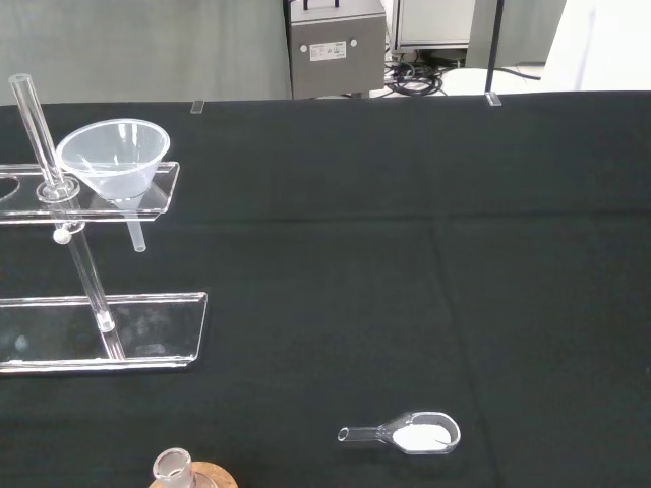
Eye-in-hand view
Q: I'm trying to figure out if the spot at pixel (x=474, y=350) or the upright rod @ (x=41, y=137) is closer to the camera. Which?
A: The upright rod @ (x=41, y=137) is nearer.
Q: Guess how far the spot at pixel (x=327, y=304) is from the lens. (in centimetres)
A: Looks like 69.0 cm.
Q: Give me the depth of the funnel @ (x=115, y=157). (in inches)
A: It's 21.6 in away.
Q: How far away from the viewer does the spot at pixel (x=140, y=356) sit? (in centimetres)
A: Roughly 63.1 cm from the viewpoint.
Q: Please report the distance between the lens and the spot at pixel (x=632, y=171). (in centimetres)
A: The camera is 89.6 cm from the spot at pixel (x=632, y=171).
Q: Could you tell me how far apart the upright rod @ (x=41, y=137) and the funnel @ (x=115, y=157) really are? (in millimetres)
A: Looks like 68 mm.
